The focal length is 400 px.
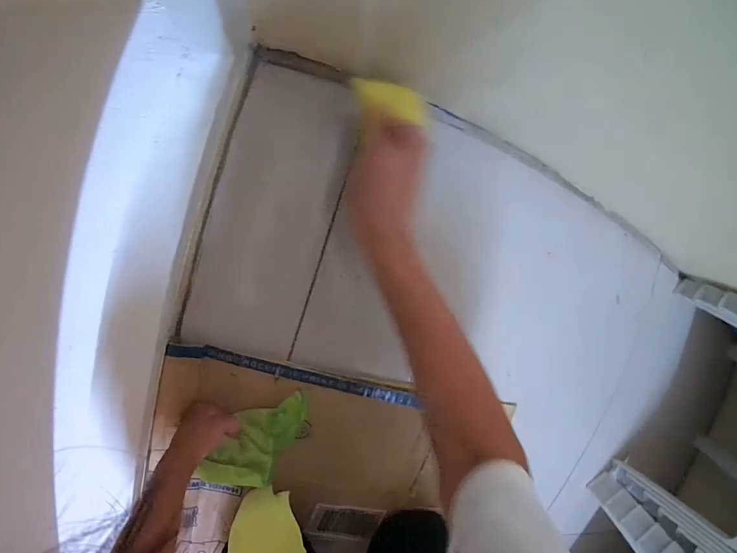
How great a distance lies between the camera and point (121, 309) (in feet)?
1.14

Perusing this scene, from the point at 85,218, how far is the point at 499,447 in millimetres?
453

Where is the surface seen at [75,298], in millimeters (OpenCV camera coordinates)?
(-304, 16, 335)

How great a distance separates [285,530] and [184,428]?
0.616 ft

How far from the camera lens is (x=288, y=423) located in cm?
48.4

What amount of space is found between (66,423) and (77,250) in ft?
0.70

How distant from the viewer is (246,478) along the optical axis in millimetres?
434

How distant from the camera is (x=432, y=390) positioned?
0.32 meters

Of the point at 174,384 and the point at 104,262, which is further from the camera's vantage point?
the point at 174,384

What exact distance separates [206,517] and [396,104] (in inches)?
24.38

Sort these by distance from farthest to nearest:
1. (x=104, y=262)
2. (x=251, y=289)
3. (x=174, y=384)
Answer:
(x=251, y=289)
(x=174, y=384)
(x=104, y=262)

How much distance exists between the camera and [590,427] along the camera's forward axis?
632mm

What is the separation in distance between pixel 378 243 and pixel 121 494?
0.44 metres

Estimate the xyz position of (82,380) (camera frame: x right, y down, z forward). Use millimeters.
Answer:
(-314, 111, 345)

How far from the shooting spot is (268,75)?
104.7cm

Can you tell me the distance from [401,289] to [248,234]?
80.5 centimetres

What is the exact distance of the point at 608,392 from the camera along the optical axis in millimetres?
631

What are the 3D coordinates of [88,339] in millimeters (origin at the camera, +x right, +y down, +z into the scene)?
(-296, 62, 343)

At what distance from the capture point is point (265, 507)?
1.478 ft

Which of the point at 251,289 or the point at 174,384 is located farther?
the point at 251,289

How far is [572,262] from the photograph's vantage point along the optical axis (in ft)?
1.86

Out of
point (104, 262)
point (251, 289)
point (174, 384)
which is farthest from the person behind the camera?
point (251, 289)
